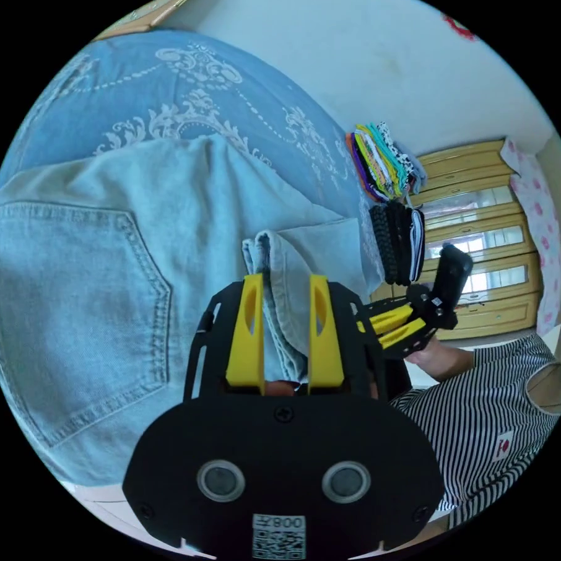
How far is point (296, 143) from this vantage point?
52.3 cm

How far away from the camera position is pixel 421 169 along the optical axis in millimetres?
1229

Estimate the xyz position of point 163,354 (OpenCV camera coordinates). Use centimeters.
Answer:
(-14.1, 8.7, 17.0)

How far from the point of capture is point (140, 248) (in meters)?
0.172

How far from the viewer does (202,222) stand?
233 millimetres

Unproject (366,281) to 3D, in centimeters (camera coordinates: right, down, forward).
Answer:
(40.1, 0.3, 75.8)

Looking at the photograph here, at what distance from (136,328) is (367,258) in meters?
0.918

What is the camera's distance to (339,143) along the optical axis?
92.7 cm

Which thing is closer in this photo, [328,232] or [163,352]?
[163,352]

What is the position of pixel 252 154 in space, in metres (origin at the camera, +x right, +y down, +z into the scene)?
(-0.071, -0.309, 0.362)

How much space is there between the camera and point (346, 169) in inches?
34.96

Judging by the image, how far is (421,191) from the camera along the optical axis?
157.1cm

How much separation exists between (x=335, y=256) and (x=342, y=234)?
3.55 inches

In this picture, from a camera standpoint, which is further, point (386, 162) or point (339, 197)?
point (386, 162)

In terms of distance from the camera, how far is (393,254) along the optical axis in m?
1.000

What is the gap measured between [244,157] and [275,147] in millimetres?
213

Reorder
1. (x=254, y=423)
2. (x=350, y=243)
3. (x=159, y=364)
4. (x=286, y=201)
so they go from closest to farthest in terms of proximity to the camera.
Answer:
(x=254, y=423)
(x=159, y=364)
(x=286, y=201)
(x=350, y=243)

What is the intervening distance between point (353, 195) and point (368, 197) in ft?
1.273

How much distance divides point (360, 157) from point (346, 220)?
92.8cm

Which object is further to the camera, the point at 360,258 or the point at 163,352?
the point at 360,258

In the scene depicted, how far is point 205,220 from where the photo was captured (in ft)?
0.778

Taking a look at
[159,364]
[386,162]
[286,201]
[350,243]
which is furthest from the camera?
[386,162]

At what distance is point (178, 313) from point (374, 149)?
145.3 centimetres
